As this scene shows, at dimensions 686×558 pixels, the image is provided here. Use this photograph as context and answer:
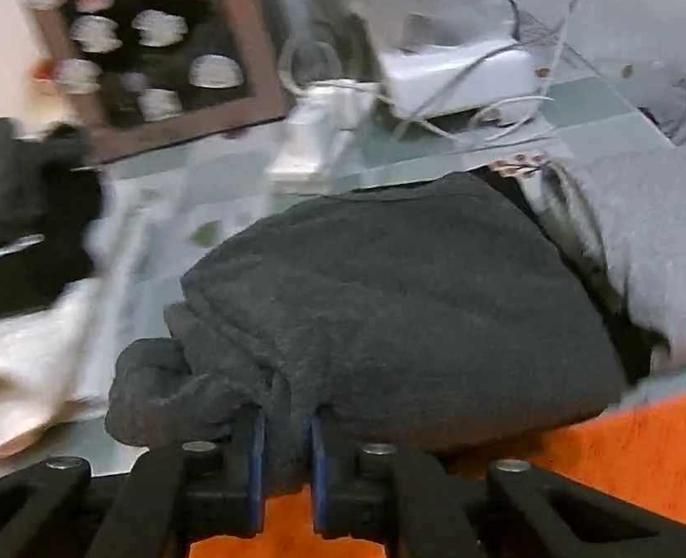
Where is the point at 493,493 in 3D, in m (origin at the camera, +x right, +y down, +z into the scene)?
(0.022, 0.031, 0.084)

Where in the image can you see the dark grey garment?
(386, 310)

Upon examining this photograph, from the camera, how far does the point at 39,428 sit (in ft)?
1.199

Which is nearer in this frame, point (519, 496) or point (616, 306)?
point (519, 496)

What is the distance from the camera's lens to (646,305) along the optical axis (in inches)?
13.52

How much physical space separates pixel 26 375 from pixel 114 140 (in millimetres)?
472

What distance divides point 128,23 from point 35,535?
0.704 metres

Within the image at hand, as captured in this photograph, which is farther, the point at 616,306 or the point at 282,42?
the point at 282,42

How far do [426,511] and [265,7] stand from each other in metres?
0.713

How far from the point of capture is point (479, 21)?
578 mm

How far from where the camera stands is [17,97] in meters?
0.904

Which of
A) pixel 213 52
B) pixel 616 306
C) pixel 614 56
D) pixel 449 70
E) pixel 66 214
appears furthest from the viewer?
pixel 614 56

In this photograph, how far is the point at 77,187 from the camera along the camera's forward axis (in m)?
0.478

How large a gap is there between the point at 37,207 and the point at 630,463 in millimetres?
443

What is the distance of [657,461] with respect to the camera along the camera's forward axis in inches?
12.09

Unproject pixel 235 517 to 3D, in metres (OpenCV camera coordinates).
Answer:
(-0.016, 0.036, 0.088)

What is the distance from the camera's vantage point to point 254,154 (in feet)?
2.249

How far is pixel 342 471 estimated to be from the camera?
99mm
